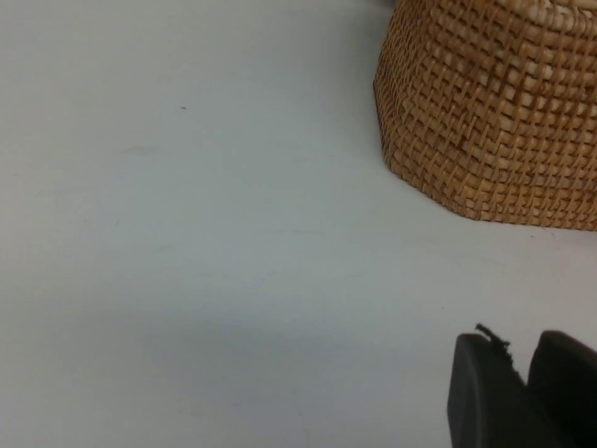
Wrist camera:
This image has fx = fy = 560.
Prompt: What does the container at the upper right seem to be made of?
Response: It seems to be made of woven wicker or a similar natural fibre.

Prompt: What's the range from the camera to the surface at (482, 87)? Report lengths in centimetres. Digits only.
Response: 26.4

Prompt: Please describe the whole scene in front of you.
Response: A pale, plain surface with a few faint marks fills most of my view. Part of a brown woven basket sits at the upper right, cut off by the edge of the picture. Dark parts that look like my gripper reach in from the lower right corner.

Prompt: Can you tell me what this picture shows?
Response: It shows a brown woven basket on a pale, smooth surface, with dark gripper parts at the lower right.

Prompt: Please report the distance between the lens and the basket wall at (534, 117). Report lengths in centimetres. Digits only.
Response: 26.0

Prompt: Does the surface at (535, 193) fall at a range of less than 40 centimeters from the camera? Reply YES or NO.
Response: YES.

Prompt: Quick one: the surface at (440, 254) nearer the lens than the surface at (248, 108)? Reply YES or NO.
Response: YES.

